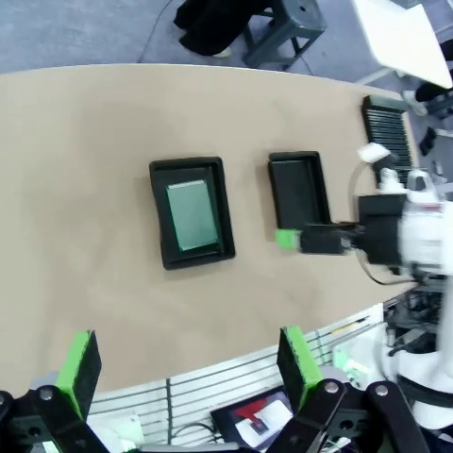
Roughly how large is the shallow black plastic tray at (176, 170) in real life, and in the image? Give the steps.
Actual size ≈ 18.9 cm
Edge pixels: (184, 159), (199, 264)
Apparent size = √((199 - 184)² + (264 - 159)²) = 106 px
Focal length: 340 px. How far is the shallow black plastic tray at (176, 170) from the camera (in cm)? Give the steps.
Depth = focal length · actual size / apparent size = 340 · 18.9 / 106 = 60.6 cm
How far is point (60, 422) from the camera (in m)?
0.085
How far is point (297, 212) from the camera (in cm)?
70.6
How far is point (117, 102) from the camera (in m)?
0.584
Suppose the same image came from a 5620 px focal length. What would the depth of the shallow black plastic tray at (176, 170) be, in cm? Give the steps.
Depth = focal length · actual size / apparent size = 5620 · 18.9 / 106 = 1002.1 cm
